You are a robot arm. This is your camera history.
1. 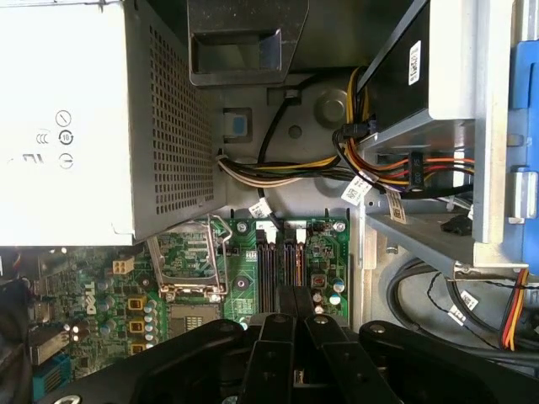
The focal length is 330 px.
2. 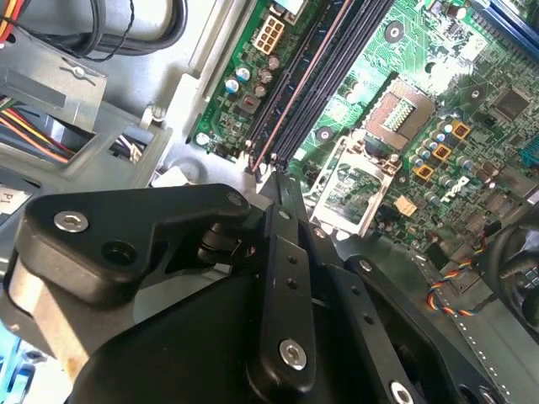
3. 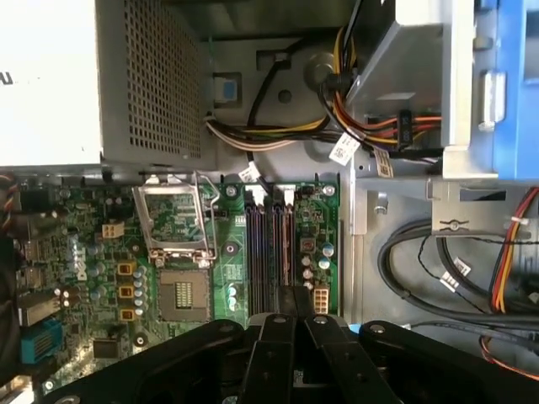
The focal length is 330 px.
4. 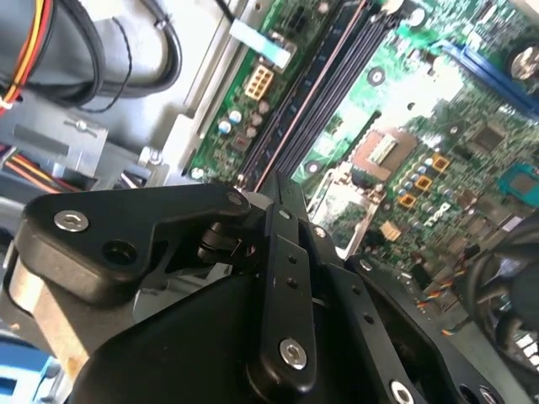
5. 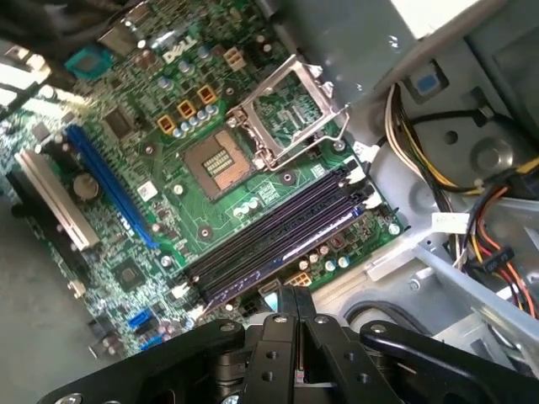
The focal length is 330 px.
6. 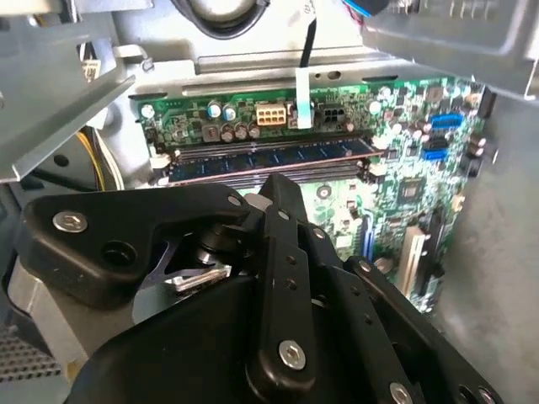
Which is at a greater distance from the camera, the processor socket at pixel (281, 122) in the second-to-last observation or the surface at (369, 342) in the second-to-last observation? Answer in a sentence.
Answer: Given the processor socket at pixel (281, 122) in the second-to-last observation and the surface at (369, 342) in the second-to-last observation, the farther one from the lens is the processor socket at pixel (281, 122) in the second-to-last observation.
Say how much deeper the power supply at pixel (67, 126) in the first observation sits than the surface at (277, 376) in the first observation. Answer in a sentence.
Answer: Seen from the camera, the power supply at pixel (67, 126) in the first observation lies further off than the surface at (277, 376) in the first observation by about 2.6 cm.
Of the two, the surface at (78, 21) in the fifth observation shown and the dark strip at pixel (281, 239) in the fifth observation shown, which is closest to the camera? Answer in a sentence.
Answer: Between the surface at (78, 21) in the fifth observation shown and the dark strip at pixel (281, 239) in the fifth observation shown, the one that comes first in depth is the surface at (78, 21) in the fifth observation shown.
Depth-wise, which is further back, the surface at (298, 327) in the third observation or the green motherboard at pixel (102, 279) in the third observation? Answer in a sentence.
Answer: Of the surface at (298, 327) in the third observation and the green motherboard at pixel (102, 279) in the third observation, the camera is farther from the green motherboard at pixel (102, 279) in the third observation.
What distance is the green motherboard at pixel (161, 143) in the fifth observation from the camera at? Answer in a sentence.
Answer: The image puts the green motherboard at pixel (161, 143) in the fifth observation at a depth of 24.9 cm.
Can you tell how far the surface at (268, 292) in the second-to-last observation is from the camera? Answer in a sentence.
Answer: The z-distance from the camera to the surface at (268, 292) in the second-to-last observation is 24.5 cm.
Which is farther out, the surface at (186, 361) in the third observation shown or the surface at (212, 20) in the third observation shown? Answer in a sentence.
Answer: Comparing how far the surface at (186, 361) in the third observation shown and the surface at (212, 20) in the third observation shown are from the camera, the farther is the surface at (212, 20) in the third observation shown.
